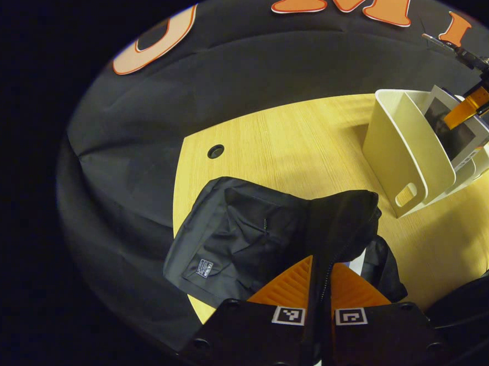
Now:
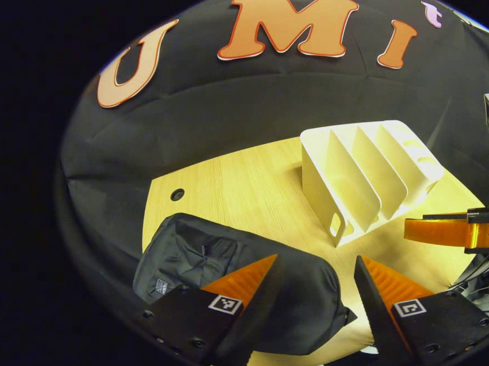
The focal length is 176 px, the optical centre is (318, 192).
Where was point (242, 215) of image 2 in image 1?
[296, 175]
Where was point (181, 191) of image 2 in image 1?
[220, 147]
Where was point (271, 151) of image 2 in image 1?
[325, 108]
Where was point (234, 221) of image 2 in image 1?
[287, 180]
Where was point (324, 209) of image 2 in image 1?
[394, 177]
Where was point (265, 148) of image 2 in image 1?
[317, 104]
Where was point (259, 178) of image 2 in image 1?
[314, 136]
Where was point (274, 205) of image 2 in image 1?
[332, 166]
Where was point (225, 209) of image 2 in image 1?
[275, 168]
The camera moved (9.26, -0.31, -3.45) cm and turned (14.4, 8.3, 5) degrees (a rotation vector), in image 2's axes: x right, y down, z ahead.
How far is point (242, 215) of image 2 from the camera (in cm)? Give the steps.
Same point in image 1: (296, 175)
Lens distortion: too large to triangulate
Depth ≈ 44.0 cm
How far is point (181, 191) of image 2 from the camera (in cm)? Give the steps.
Same point in image 1: (220, 147)
Lens distortion: too large to triangulate
Depth ≈ 46.8 cm
